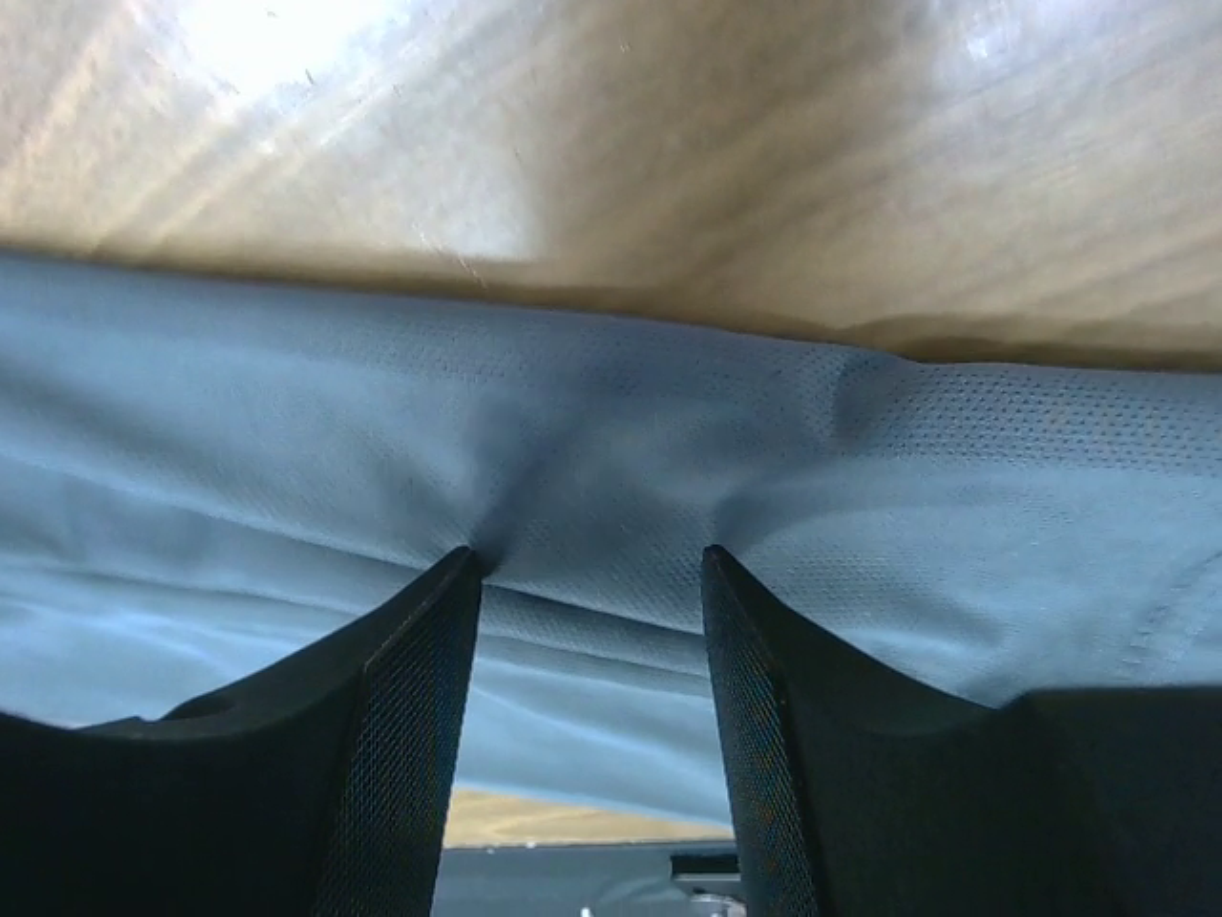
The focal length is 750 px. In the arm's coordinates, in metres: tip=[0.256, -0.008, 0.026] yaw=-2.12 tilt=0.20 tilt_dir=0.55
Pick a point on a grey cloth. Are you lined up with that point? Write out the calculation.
Grey cloth: at (235, 459)
Where the gripper would land: (593, 532)
Gap right in the image: about -0.078 m
Gap up in the image: about 0.007 m
Image right, in the arm's axes = (cos(yaw), sin(yaw)) = (cos(-2.12), sin(-2.12)) = (-0.522, -0.853)
Image up, in the arm's axes = (-sin(yaw), cos(yaw)) = (0.853, -0.522)
Move = gap right * image right + gap up * image up = -0.078 * (-0.522, -0.853) + 0.007 * (0.853, -0.522) = (0.047, 0.063) m
New position = tip + move = (0.256, -0.008) + (0.047, 0.063) = (0.303, 0.055) m
Length of the move = sqrt(0.047^2 + 0.063^2) = 0.079 m
Lined up (within 0.02 m)? 0.079 >= 0.02, so no
